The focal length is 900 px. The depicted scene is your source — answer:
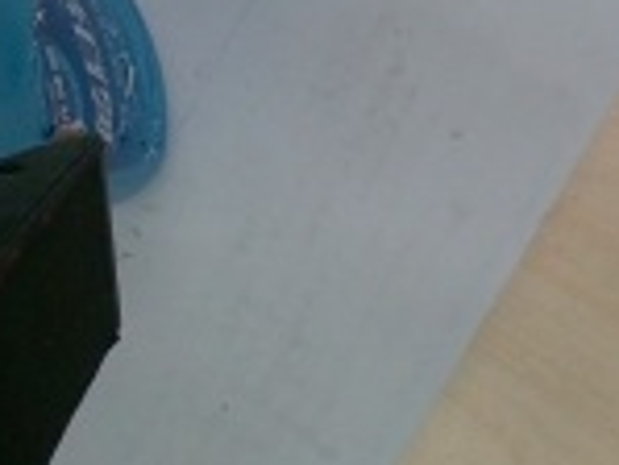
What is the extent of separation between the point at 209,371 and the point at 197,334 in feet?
0.044

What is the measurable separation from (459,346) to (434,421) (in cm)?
3.0

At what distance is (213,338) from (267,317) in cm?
2.0

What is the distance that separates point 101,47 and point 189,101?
69 mm

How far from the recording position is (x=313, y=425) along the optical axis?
1.047ft

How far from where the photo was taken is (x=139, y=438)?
1.061ft

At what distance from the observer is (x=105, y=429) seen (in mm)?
324

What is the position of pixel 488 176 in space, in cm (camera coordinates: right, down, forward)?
(6.1, -1.9, 30.5)

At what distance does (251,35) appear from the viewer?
0.995 feet

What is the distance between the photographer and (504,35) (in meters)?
0.299

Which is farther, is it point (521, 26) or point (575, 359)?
point (575, 359)

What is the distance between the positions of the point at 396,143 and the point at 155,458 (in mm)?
136

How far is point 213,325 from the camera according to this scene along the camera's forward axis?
31.7 centimetres

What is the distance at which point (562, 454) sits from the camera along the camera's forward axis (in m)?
0.325

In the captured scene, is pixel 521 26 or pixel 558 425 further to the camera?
pixel 558 425

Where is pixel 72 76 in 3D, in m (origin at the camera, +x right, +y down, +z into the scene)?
(-0.055, -0.037, 0.214)

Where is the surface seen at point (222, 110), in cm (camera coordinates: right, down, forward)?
(-2.9, -4.2, 30.7)

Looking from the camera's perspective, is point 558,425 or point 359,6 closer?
point 359,6

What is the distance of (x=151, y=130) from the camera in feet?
0.930

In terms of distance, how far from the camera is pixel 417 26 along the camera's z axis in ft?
0.984
